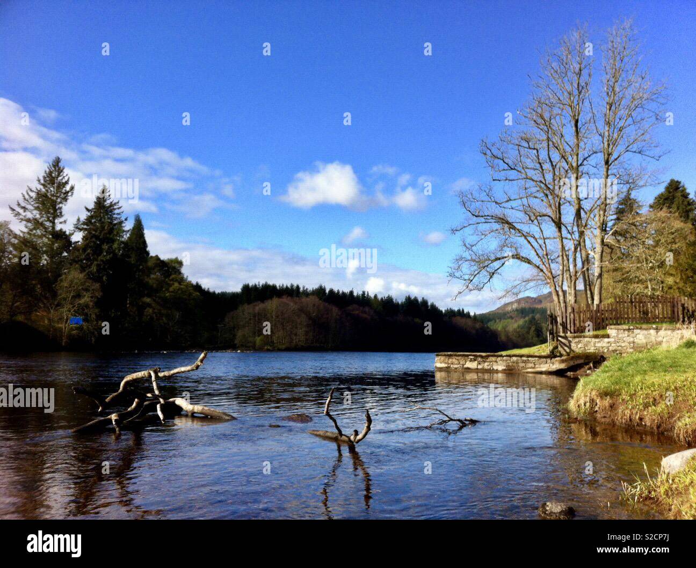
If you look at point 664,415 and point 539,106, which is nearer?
point 664,415

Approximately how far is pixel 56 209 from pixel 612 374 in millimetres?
75465

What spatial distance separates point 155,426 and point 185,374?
22.3m

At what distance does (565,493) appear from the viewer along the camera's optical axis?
7.95 metres

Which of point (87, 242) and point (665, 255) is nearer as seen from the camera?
point (665, 255)

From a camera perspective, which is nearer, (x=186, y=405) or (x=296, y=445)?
(x=296, y=445)

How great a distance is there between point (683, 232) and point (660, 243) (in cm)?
723

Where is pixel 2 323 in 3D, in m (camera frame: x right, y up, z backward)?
(-42.17, -4.82, -57.84)

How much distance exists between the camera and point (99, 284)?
6612 centimetres

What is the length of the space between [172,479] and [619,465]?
347 inches

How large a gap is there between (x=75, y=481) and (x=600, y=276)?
33.3 metres

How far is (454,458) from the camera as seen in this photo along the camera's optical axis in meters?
10.7

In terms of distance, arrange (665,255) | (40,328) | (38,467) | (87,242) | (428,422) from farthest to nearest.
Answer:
(87,242)
(40,328)
(665,255)
(428,422)
(38,467)

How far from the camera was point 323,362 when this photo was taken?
6131 cm

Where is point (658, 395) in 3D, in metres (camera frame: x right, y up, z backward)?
(8.49, -3.06, -12.93)

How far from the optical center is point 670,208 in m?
50.2

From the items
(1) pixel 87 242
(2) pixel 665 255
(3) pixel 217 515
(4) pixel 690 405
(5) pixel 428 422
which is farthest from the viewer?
(1) pixel 87 242

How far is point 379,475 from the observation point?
9.30 metres

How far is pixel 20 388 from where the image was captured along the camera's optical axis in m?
22.6

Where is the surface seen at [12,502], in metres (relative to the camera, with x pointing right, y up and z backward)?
(-5.56, -3.62, -7.83)

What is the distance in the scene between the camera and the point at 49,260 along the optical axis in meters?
66.6

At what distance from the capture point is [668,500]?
7008mm

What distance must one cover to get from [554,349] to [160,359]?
40040mm
